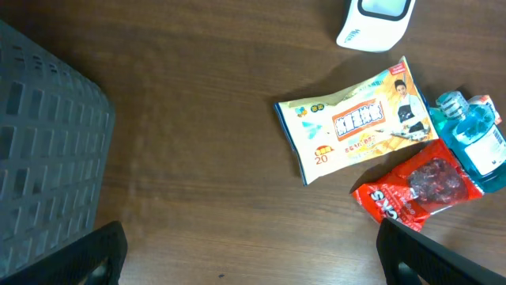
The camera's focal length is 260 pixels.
Depth reading at the glossy snack packet at 428,184?
Options: 394 mm | 242 mm | 149 mm
-> 394 mm
What is the separation between the fingertips and the grey perforated basket at 57,111?
Options: 267 mm | 149 mm | 477 mm
-> 267 mm
How much do the fingers need to go left or right to get in line with the glossy snack packet at 428,184?
Options: right: 270 mm | left: 270 mm
-> right: 270 mm
